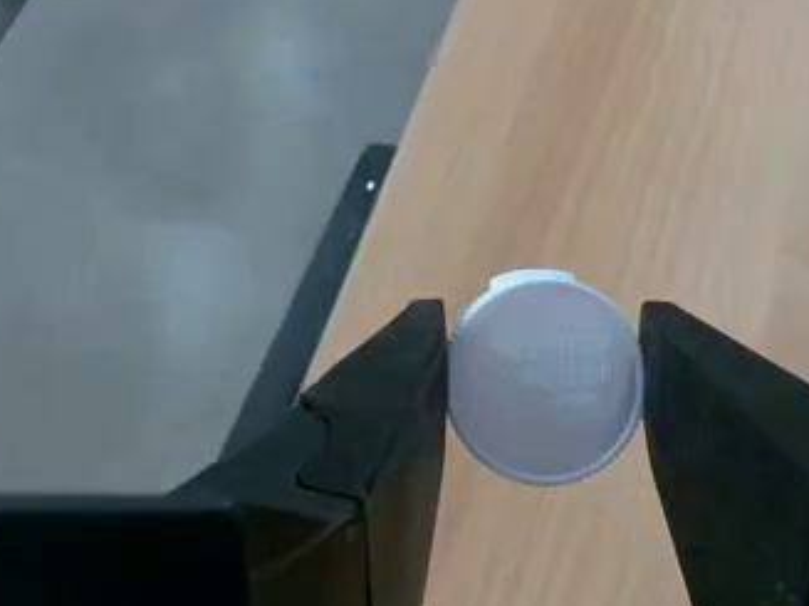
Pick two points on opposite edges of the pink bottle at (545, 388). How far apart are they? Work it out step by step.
Real size: about 2.7 cm
Edges: (545, 270), (545, 486)
Size in pixels = 486 - 270 = 216 px
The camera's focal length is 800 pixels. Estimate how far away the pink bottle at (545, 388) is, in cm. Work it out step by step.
Distance from the camera = focal length * real size / size in pixels = 800 * 2.7 / 216 = 10.0 cm
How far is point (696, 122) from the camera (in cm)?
23.9
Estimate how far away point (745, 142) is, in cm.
23.4
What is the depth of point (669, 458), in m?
0.092
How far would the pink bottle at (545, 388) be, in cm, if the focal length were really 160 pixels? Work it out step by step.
Distance from the camera = focal length * real size / size in pixels = 160 * 2.7 / 216 = 2.0 cm
